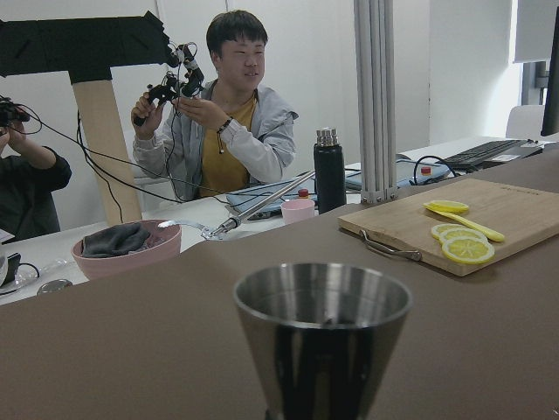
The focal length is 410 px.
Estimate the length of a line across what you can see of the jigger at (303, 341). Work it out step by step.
Physical size ≈ 6.5 cm
Edge pixels: (248, 341), (395, 341)
Size in the image = 395 - 248 = 147 px
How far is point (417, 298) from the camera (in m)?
0.443
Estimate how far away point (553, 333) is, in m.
0.365
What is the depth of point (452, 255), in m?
0.483
